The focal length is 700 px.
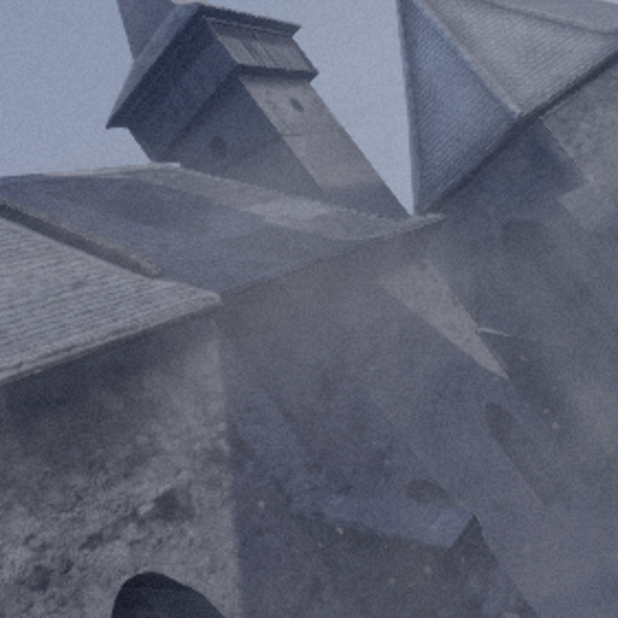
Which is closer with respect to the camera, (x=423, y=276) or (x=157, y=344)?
(x=157, y=344)

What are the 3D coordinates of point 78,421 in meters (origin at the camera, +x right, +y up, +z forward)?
(-1.83, -0.92, 6.11)

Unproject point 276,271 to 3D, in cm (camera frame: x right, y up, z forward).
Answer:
(-34, 45, 870)

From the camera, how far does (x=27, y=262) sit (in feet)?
25.3

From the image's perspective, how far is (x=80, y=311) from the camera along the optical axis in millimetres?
6788

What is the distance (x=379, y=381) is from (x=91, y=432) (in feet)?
14.6

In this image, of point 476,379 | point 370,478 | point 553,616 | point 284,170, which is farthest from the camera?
point 284,170

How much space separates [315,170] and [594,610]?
1208cm

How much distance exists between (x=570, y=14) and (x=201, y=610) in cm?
1291

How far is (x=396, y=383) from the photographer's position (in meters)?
9.85

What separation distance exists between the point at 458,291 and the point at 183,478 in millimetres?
10007

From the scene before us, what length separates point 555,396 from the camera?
11911 mm

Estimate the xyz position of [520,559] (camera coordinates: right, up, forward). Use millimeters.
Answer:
(2927, -3454, 9346)

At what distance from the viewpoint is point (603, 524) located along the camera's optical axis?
37.2 ft

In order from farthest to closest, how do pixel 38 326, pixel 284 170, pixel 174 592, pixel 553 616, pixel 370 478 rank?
pixel 284 170 → pixel 553 616 → pixel 370 478 → pixel 38 326 → pixel 174 592

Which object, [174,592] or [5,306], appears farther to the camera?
[5,306]

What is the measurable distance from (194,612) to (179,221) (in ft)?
21.3

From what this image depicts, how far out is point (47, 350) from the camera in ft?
19.0

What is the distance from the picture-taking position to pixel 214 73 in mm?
18025

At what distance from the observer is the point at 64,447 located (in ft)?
19.4

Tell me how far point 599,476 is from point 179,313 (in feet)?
27.8

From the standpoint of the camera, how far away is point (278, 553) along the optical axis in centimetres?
654

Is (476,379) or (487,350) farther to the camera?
(487,350)
